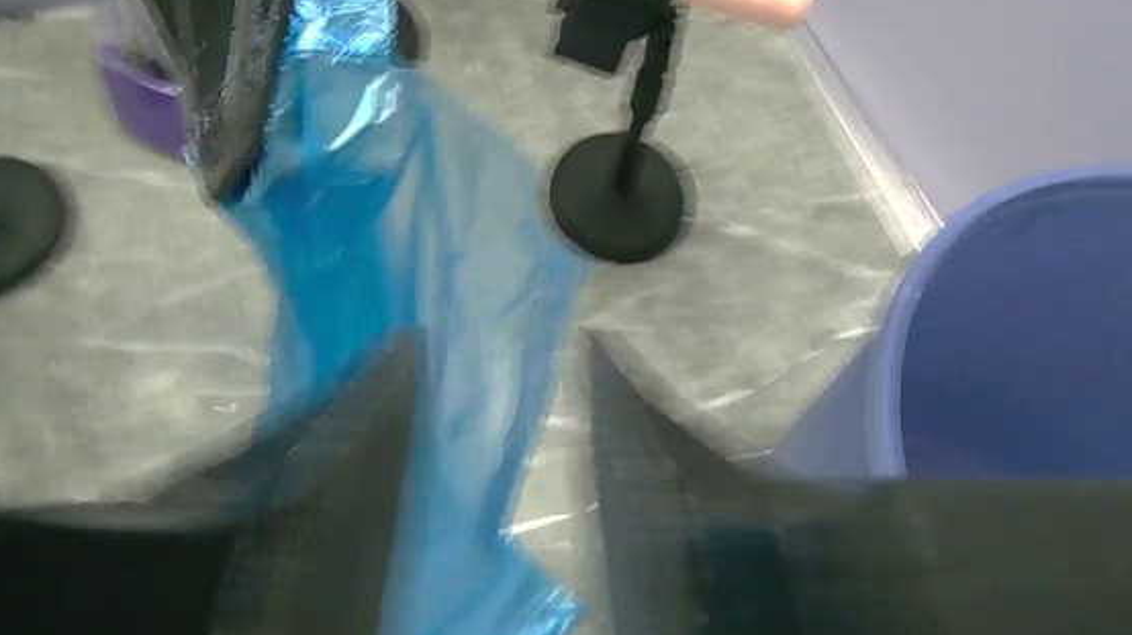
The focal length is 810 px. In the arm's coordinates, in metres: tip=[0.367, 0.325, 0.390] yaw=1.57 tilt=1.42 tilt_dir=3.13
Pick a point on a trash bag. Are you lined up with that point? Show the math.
Trash bag: at (387, 209)
Going straight down, the gripper lands at: (473, 608)
Error right in the picture ≈ -0.022 m
Error up in the picture ≈ 0.023 m
Picture right, in the arm's axes = (cos(yaw), sin(yaw)) = (cos(1.57), sin(1.57)) = (0.001, 1.000)
Picture up, in the arm's axes = (-sin(yaw), cos(yaw)) = (-1.000, 0.001)
Move = error right × picture right + error up × picture up = -0.022 × (0.001, 1.000) + 0.023 × (-1.000, 0.001) = (-0.023, -0.022) m
New position = tip + move = (0.367, 0.325) + (-0.023, -0.022) = (0.344, 0.303) m
Distance to move = √((-0.023)² + (-0.022)²) = 0.032 m
Lined up (within 0.02 m)? 0.032 ≥ 0.02, so no
